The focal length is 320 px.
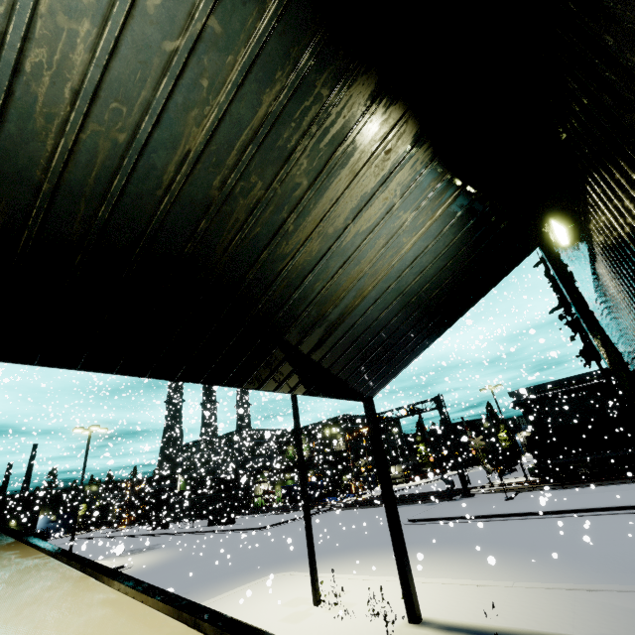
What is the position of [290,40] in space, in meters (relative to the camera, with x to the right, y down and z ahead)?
(-0.27, -2.70, 3.09)

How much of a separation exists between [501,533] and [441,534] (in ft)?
10.3

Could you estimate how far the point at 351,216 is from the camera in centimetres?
484

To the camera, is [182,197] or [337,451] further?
[337,451]

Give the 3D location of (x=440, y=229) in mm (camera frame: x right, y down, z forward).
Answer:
(2282, -1636, 5914)

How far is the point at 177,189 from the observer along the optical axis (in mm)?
3555

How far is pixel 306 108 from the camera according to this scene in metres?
3.56

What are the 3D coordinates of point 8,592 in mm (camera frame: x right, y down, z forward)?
(-1189, 1059, 1222)

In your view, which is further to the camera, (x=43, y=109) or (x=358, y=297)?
(x=358, y=297)

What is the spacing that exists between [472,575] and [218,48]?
14.7 meters

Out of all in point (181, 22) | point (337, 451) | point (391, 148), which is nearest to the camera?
point (181, 22)

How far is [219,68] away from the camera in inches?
118

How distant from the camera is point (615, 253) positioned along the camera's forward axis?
269 cm

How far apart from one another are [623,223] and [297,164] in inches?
126

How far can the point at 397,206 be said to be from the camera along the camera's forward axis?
5.10 meters

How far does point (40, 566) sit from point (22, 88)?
3393 millimetres

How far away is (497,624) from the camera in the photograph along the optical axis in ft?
22.4

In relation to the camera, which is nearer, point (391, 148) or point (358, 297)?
point (391, 148)

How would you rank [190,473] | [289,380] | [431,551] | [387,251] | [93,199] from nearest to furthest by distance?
[93,199] → [387,251] → [289,380] → [431,551] → [190,473]

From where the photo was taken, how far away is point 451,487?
90.5ft

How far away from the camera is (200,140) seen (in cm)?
334

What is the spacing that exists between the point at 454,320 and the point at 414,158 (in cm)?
535

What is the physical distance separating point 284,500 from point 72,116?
70111 mm
